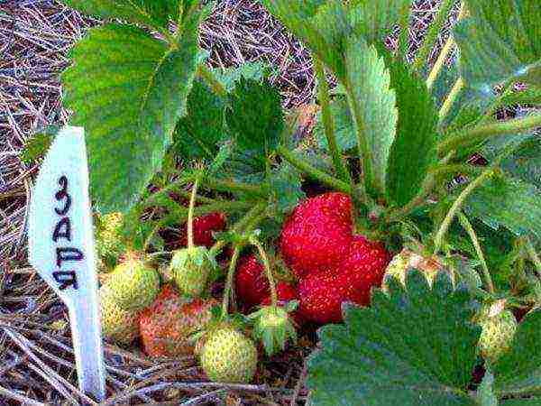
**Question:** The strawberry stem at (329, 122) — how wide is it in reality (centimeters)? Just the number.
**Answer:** 0.5

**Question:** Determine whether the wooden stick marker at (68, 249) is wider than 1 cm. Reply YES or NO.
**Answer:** YES

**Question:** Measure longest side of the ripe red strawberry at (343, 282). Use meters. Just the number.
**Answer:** 0.047

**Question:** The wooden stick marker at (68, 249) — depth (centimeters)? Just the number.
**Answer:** 57.2

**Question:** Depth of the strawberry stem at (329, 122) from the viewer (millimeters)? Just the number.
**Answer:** 642

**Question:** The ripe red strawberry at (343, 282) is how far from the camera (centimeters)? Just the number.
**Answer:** 62.2

